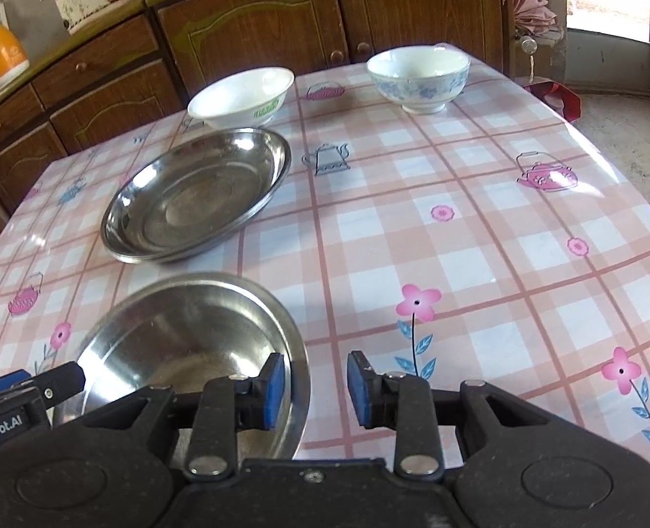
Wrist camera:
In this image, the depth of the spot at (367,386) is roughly 9.7 cm.
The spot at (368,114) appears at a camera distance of 42.9 cm.
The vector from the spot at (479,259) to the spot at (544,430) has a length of 20.2 cm.
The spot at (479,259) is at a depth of 24.6 cm.
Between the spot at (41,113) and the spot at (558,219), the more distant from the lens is the spot at (41,113).
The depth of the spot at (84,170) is 53.1 cm.
